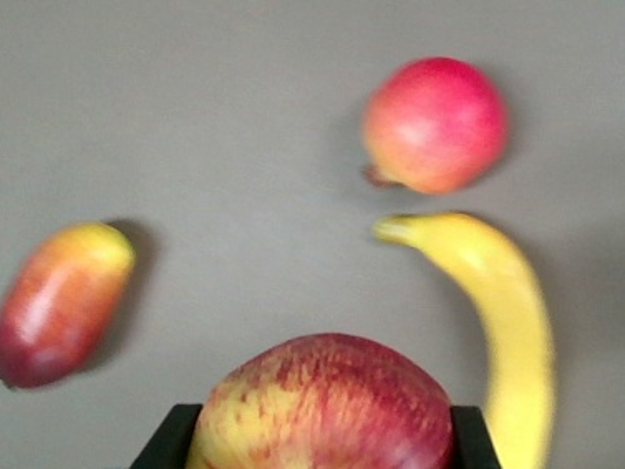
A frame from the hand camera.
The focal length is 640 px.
Tell me if the spot at <541, 237> is beyond 0.48 m from the camera.
no

The apple near <314, 464> is how far from the camera (m)? Roughly is fine.
about 0.13 m

Ranking the spot at <469, 385> and the spot at <153, 464> by distance from the camera, which comes out farther?
the spot at <469, 385>

Camera distance of the spot at <208, 80> (m)? Roughly is fine.
about 0.43 m

What distance is the spot at <118, 438> from the camera at (m)? Roughly is fine.
about 0.46 m

the depth at the spot at <10, 385> (m)? Roughly is fine.
about 0.43 m

distance from camera to the spot at <156, 131> (m)? Roughly is fine.
about 0.44 m

